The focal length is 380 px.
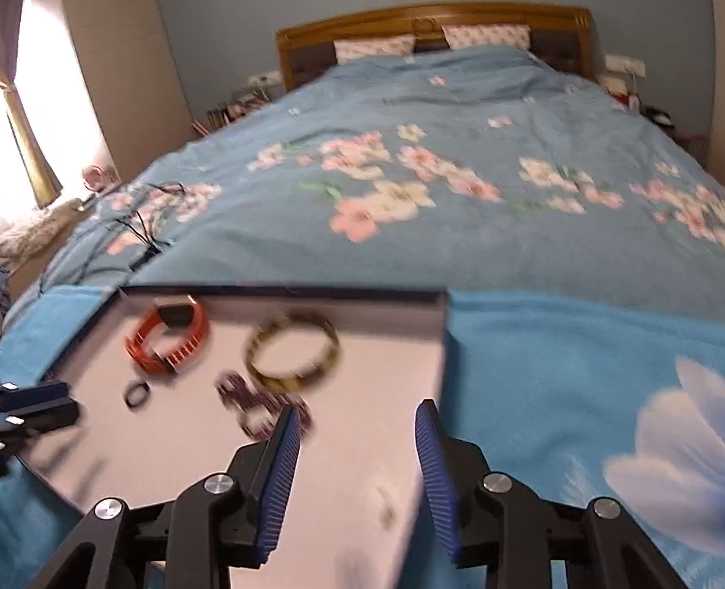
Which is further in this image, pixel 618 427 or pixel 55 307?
pixel 55 307

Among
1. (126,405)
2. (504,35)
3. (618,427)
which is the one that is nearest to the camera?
(618,427)

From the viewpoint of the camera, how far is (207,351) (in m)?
0.25

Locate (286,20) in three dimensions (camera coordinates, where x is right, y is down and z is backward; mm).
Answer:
(-462, -1724, -1859)

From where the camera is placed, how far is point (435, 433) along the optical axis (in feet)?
0.32

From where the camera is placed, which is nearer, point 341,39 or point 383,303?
point 383,303

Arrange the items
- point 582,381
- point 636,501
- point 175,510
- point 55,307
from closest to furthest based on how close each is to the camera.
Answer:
point 175,510 < point 636,501 < point 582,381 < point 55,307

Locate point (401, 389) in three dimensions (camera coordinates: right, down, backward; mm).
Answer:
(22, 52, -203)

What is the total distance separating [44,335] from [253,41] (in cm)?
242.2

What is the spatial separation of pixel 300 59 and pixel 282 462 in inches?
93.92

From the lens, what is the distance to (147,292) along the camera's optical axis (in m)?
0.29

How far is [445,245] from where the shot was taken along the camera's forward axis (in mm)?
421

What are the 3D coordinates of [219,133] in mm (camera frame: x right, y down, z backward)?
(-542, -630, -1283)

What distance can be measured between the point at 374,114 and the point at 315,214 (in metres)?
0.54

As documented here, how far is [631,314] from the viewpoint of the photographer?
203 mm

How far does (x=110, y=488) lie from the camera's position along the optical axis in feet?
0.56

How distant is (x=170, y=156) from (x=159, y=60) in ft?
5.68

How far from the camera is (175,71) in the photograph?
7.311ft

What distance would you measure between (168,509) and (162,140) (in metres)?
2.86

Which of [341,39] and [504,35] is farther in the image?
[341,39]

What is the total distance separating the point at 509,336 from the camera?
21.5cm

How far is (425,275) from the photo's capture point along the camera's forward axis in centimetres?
39.8

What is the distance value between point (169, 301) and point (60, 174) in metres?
2.51
